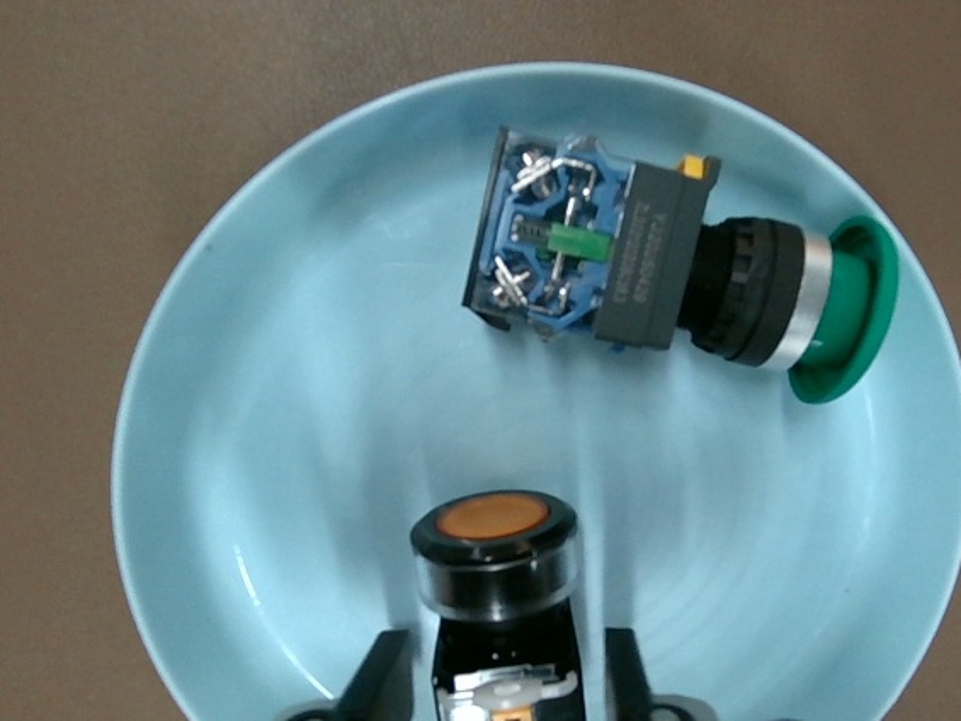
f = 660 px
Before approaching the light blue plate located at (254, 424), the arm must first move 5.6 cm left and 6.1 cm up.
Aligning the TCP with the blue-and-green component located at (630, 257) requires a shift to the right.
Distance from the fingertips to the orange switch located at (499, 563): 4.9 cm.
On the wrist cam picture, the blue-and-green component located at (630, 257) is away from where the fingers aim, vertically, by 9.5 cm up.
